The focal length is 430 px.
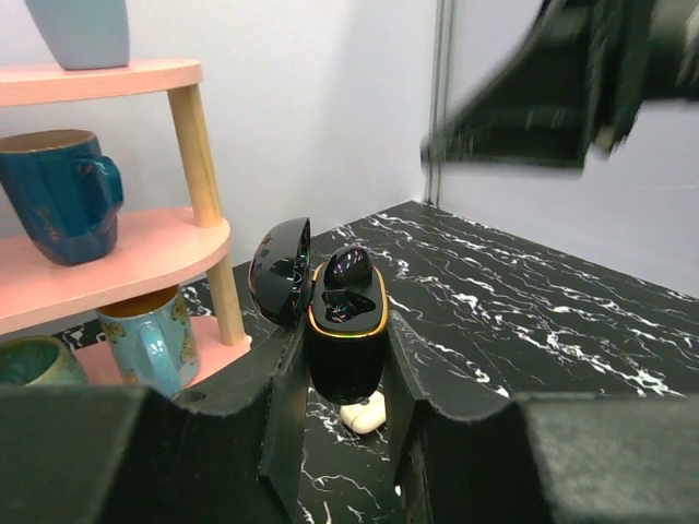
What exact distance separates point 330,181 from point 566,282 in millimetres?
476

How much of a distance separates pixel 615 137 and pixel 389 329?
162 mm

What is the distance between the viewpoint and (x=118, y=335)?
0.421 m

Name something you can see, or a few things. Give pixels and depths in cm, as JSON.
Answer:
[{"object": "open hinged charging case", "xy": [345, 328], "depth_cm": 11.3}]

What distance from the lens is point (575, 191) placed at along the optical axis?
2.661ft

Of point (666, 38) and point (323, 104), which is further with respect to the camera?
point (323, 104)

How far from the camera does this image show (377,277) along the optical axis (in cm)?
13.6

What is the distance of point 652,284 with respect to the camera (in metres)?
0.700

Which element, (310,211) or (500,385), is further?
(310,211)

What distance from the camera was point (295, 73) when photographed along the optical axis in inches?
28.56

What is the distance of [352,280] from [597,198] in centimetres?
80.7

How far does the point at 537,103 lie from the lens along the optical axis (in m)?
0.198

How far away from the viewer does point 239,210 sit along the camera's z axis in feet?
2.480

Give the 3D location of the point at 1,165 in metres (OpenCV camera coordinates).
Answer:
(-0.280, -0.081, 0.338)

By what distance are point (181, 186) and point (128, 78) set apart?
37.3cm

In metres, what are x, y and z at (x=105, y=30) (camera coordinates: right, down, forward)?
(-0.195, -0.188, 0.335)

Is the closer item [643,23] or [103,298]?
[643,23]

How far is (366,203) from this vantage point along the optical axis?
0.962 m
